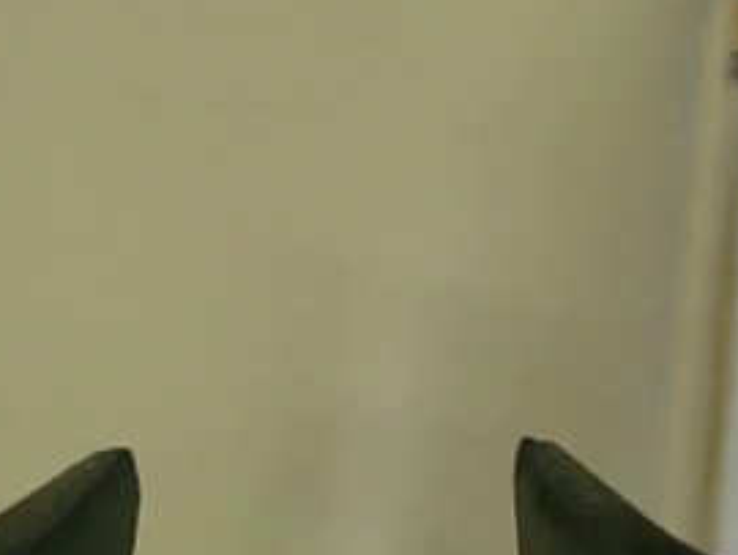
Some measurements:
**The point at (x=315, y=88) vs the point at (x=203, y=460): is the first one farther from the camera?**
Yes

